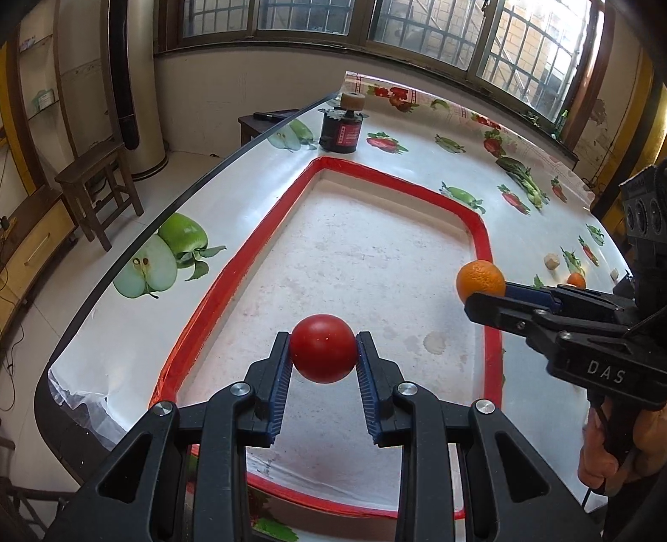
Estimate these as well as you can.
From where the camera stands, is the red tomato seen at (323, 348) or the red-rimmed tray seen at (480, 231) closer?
the red tomato
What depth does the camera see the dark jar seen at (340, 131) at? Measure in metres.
0.333 metres
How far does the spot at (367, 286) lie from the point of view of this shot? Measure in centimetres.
21.3 centimetres
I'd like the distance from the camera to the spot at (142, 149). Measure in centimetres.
128.3 centimetres
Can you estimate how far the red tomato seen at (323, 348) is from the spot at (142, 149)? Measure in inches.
76.7 inches
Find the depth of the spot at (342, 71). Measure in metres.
1.072 metres
